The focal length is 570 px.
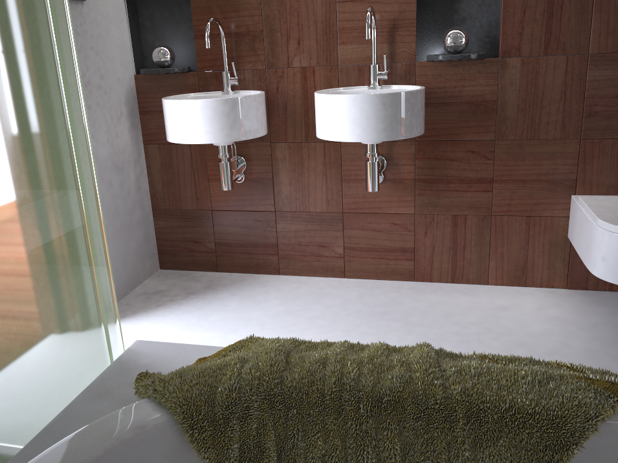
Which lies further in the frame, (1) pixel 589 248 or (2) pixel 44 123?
(1) pixel 589 248

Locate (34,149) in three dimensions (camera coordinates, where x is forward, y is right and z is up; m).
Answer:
(0.93, -0.45, 0.13)

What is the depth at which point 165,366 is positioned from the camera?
3.67 feet

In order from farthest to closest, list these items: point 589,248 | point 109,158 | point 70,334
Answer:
point 109,158
point 589,248
point 70,334

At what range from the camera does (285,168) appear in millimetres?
2564

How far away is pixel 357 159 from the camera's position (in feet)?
8.12

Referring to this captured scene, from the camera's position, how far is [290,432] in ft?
3.00

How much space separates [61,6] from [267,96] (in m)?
1.54

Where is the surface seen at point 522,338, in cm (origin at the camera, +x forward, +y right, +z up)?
(206, 76, -38)

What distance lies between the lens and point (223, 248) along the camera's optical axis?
2.76 meters

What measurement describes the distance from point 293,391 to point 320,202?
170 cm

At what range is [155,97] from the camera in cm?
260

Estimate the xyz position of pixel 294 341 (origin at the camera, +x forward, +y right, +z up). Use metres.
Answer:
(1.13, -0.03, -0.22)

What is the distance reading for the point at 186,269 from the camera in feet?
9.34

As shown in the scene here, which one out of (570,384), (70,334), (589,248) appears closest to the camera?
(570,384)

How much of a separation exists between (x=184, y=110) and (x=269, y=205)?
2.15ft

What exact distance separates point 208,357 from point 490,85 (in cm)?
167

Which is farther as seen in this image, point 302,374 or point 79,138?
point 79,138

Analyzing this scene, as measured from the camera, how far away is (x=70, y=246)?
40.4 inches

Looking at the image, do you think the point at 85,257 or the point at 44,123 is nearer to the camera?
the point at 44,123

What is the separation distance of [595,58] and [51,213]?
6.58ft

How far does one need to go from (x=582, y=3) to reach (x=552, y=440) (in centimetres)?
182

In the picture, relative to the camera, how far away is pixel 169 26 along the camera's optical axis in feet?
8.55
